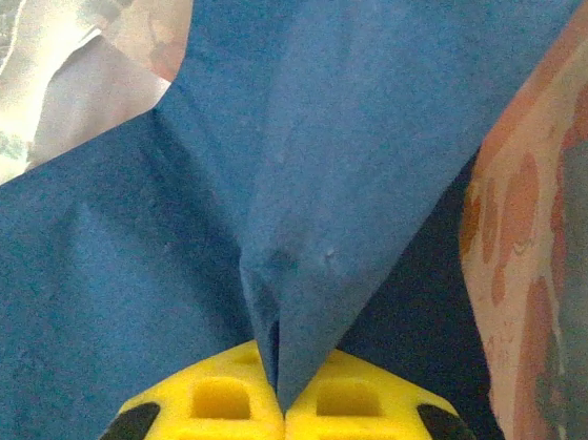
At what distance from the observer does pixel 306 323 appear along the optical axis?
7.3 cm

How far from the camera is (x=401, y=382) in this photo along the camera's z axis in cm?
7.1

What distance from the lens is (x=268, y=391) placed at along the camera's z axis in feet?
0.226

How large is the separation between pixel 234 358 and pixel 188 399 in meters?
0.015

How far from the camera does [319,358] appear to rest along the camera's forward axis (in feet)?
0.241

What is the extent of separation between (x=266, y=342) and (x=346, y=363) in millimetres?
16

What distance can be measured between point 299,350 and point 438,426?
0.025m

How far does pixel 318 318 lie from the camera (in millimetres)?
72

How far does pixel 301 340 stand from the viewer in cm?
7.3

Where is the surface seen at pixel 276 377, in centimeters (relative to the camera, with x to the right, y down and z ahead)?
(-0.3, 2.7, 7.0)

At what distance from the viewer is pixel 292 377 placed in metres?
0.074

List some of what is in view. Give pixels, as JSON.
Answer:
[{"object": "creased dark-blue paper napkin", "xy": [313, 166]}]

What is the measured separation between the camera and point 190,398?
0.219ft

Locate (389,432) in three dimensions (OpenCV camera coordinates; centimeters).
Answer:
(1.3, 3.0, 5.9)
